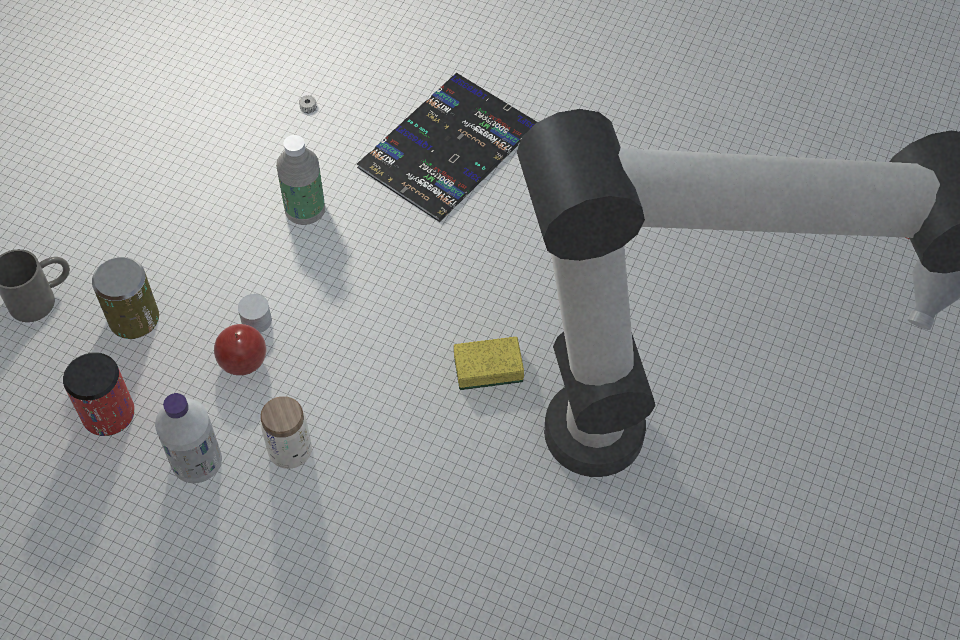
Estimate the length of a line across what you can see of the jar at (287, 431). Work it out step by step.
Physical size ≈ 5.7 cm
Edges: (264, 437), (307, 427)
Size in the image = √((307 − 264)² + (437 − 427)²) = 44 px
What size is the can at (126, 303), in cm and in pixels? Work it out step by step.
Physical size ≈ 12.3 cm
Edges: (111, 259), (139, 337)
Size in the image = √((139 − 111)² + (337 − 259)²) = 83 px
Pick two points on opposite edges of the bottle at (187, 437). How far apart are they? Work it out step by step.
Physical size ≈ 6.7 cm
Edges: (162, 446), (212, 429)
Size in the image = √((212 − 162)² + (446 − 429)²) = 53 px
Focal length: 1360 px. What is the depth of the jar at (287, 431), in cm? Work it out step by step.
Distance = focal length × physical size / size in the image = 1360 × 5.7 / 44 = 176.2 cm
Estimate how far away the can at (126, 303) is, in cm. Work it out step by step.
Distance = focal length × physical size / size in the image = 1360 × 12.3 / 83 = 201.5 cm
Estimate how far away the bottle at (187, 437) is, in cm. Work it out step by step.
Distance = focal length × physical size / size in the image = 1360 × 6.7 / 53 = 171.9 cm
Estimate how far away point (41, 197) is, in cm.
210.6
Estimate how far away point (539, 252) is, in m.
2.057
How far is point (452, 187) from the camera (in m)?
2.110
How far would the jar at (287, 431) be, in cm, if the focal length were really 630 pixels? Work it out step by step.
Distance = focal length × physical size / size in the image = 630 × 5.7 / 44 = 81.6 cm
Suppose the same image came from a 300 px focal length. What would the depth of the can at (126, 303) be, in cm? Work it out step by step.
Distance = focal length × physical size / size in the image = 300 × 12.3 / 83 = 44.5 cm
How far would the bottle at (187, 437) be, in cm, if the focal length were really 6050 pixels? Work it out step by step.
Distance = focal length × physical size / size in the image = 6050 × 6.7 / 53 = 764.8 cm
